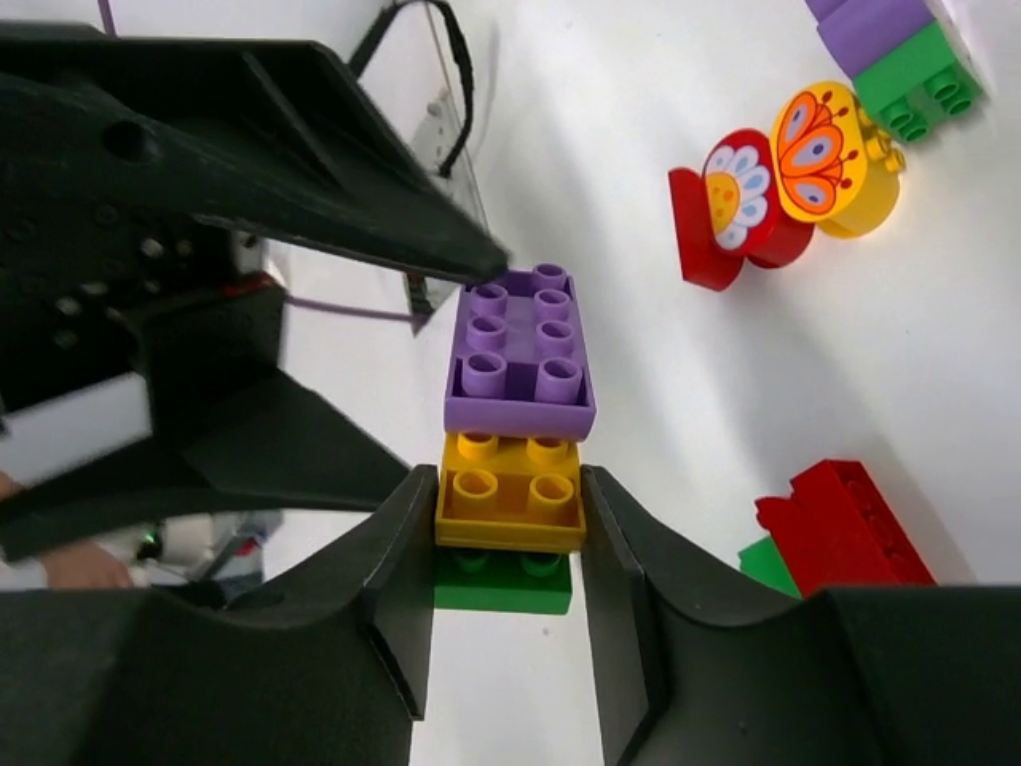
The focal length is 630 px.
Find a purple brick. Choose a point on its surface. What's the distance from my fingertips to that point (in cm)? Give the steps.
Where the fingertips would meet: at (510, 481), depth ≈ 14.9 cm
Purple brick: at (519, 382), depth ≈ 13.9 cm
Ahead = object depth − fingertip depth = 13.9 − 14.9 = -1.0 cm
Right of the fingertips ≈ 0.2 cm
Down from the fingertips ≈ -2.3 cm
Straight-line distance = √(ahead² + right² + down²) = √((-1.0)² + 0.2² + (-2.3)²) = 2.5 cm
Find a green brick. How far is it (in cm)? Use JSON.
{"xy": [919, 86], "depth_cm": 22.7}
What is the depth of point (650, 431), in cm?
36.7
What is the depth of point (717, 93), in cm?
35.2
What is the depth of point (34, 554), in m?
0.18
